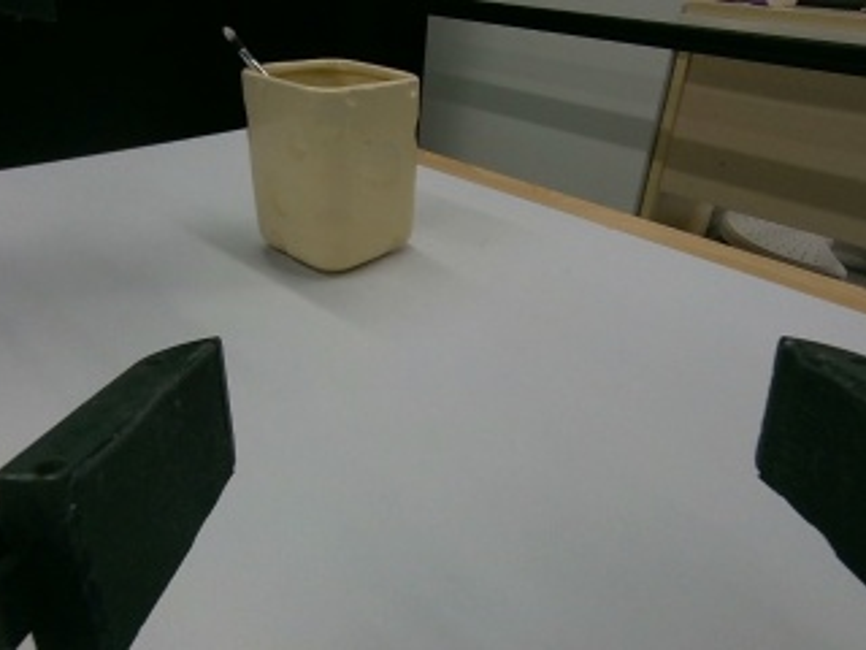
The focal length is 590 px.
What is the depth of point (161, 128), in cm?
102.9
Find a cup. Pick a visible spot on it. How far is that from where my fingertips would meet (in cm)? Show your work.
Where the fingertips would meet: pixel (489, 358), depth ~ 11.2 cm
Cup: pixel (331, 106), depth ~ 30.3 cm
Forward = object depth - fingertip depth = 30.3 - 11.2 = 19.1 cm
Right of the fingertips ~ -6.6 cm
Down from the fingertips ~ -11.9 cm
Total distance = sqrt(forward**2 + right**2 + down**2) = sqrt(19.1**2 + (-6.6)**2 + (-11.9)**2) = 23.5 cm
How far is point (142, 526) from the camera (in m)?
0.069
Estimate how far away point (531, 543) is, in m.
0.201
